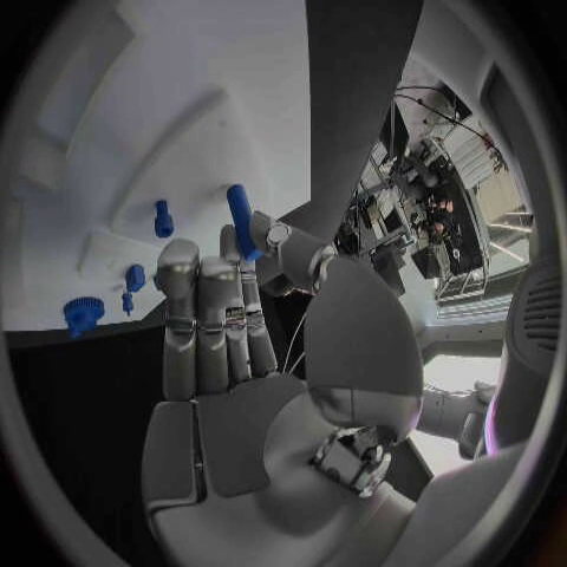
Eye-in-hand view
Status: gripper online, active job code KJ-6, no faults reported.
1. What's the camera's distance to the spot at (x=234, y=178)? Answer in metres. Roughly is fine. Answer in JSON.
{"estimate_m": 0.11}
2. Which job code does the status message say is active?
KJ-6
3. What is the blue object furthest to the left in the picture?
A gear-like part with a ridged edge
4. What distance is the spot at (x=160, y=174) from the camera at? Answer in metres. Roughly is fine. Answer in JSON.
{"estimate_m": 0.07}
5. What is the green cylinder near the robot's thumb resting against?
The cylinder is blue, not green; it's against the robot's fingers
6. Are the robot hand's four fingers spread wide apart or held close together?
Close together
